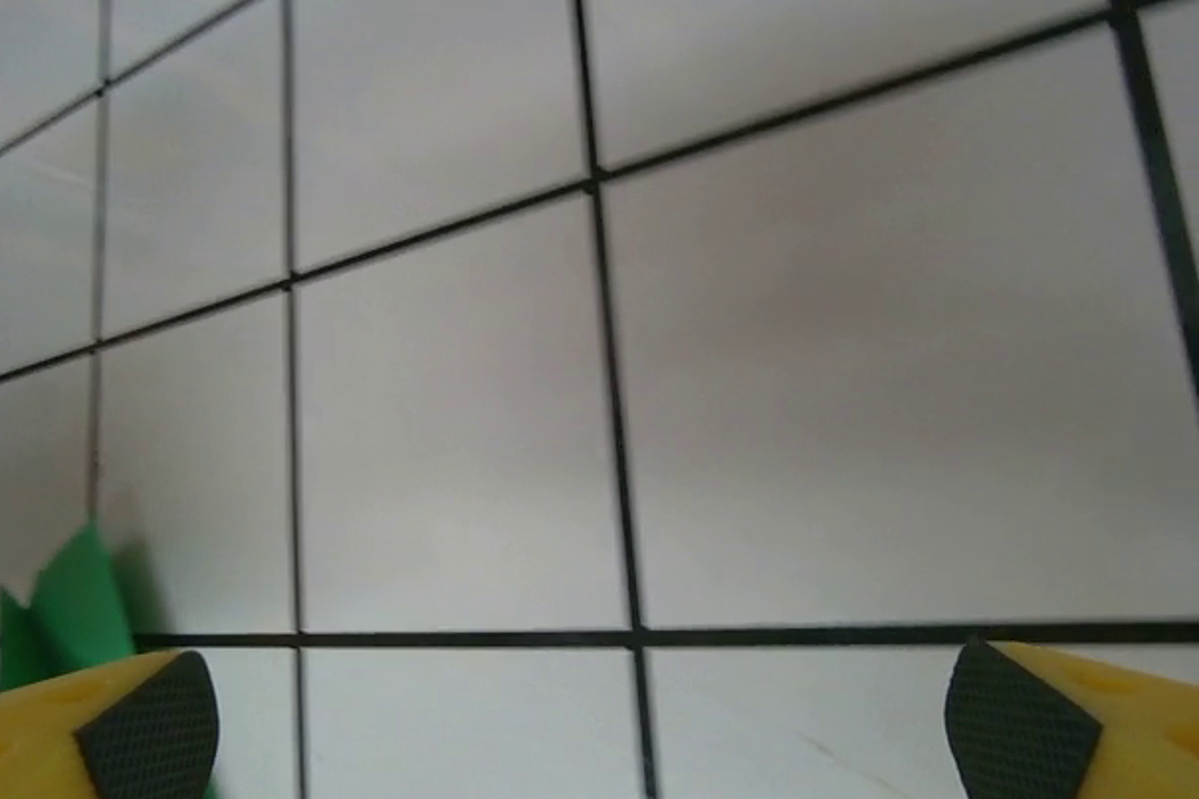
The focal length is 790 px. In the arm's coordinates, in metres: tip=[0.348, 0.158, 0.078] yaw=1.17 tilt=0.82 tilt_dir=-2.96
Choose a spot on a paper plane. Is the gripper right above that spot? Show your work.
Paper plane: pixel (70, 611)
Where the gripper would land: (755, 636)
Offset right in the picture: about -0.218 m
Offset up in the picture: about 0.001 m
Picture right, in the arm's axes = (cos(yaw), sin(yaw)) = (cos(1.17), sin(1.17)) = (0.390, 0.921)
Picture up, in the arm's axes = (-sin(yaw), cos(yaw)) = (-0.921, 0.390)
Move = offset right * picture right + offset up * picture up = -0.218 * (0.390, 0.921) + 0.001 * (-0.921, 0.390) = (-0.086, -0.200) m
New position = tip + move = (0.348, 0.158) + (-0.086, -0.200) = (0.262, -0.042) m
Length of the move = sqrt((-0.086)^2 + (-0.200)^2) = 0.218 m
Lined up (within 0.02 m)? 0.218 >= 0.02, so no
